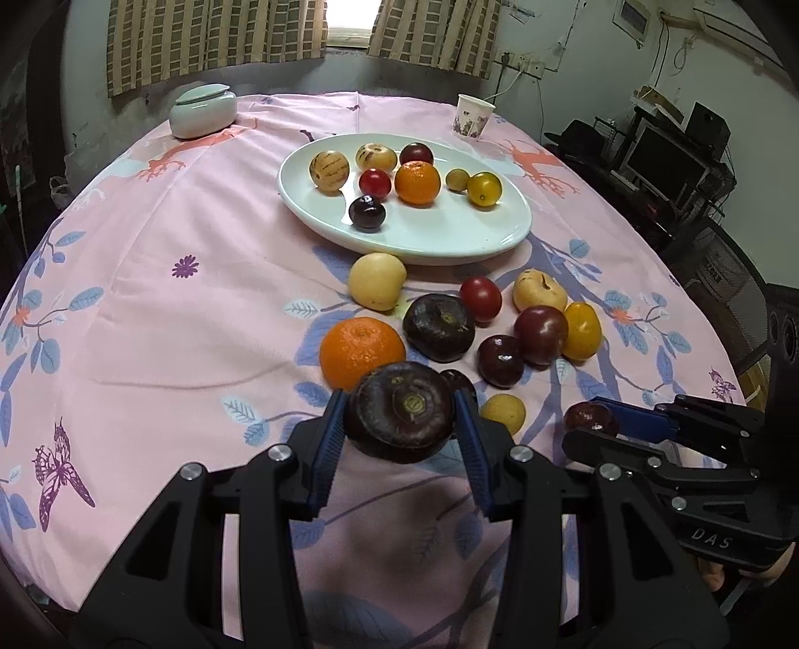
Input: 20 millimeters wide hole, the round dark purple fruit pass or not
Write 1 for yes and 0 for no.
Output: 0
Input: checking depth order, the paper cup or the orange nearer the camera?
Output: the orange
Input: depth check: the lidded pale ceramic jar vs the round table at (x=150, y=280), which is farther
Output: the lidded pale ceramic jar
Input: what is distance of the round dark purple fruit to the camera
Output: 104 millimeters
